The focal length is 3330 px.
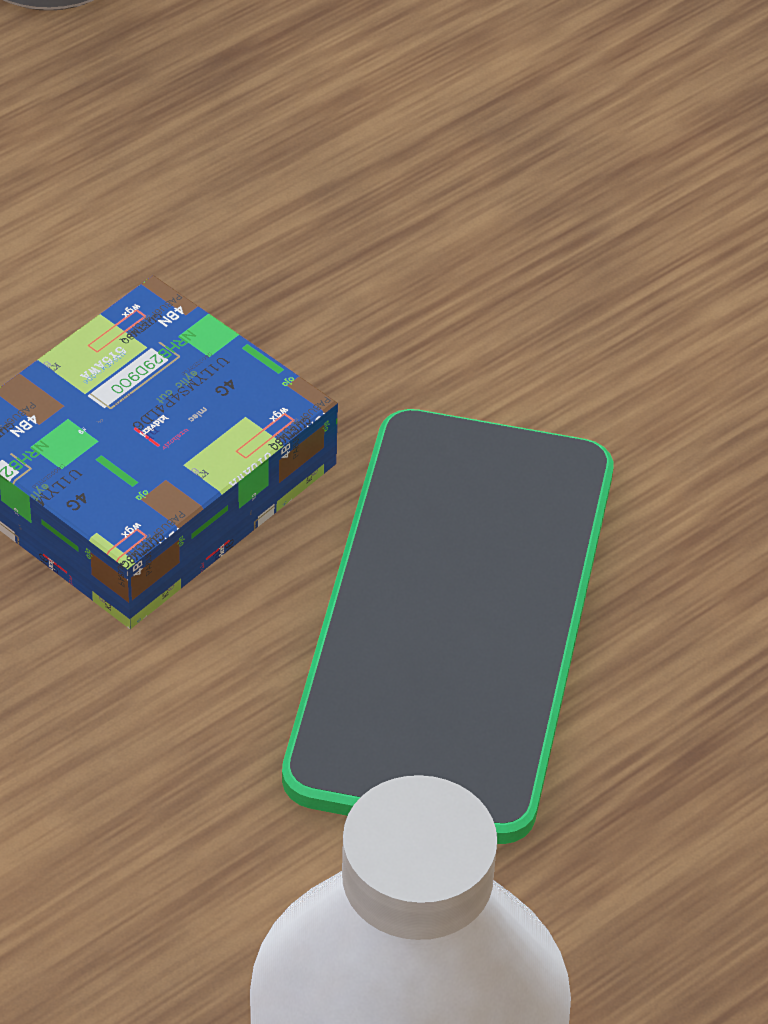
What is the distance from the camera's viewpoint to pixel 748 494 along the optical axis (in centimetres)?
95.4

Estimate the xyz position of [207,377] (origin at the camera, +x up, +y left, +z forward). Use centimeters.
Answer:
(3.8, 5.0, 94.0)

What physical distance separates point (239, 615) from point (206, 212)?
0.159m

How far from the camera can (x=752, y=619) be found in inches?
36.37

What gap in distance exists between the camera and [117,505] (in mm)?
908

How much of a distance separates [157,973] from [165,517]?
13.1 centimetres

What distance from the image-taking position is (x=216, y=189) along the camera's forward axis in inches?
40.50

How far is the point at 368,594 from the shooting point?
91.5 cm

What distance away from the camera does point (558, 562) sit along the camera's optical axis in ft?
3.033

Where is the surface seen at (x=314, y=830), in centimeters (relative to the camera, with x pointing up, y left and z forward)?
(-8.4, 1.8, 87.4)

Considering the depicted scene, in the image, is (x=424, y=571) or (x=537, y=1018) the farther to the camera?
(x=424, y=571)

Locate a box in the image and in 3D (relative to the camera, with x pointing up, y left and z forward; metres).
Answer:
(153, 449), at (0.017, 0.064, 0.922)

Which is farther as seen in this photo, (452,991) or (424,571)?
(424,571)

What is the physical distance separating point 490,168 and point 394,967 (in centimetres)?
43.1

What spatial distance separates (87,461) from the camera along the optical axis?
36.15 inches

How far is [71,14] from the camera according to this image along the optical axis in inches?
42.51
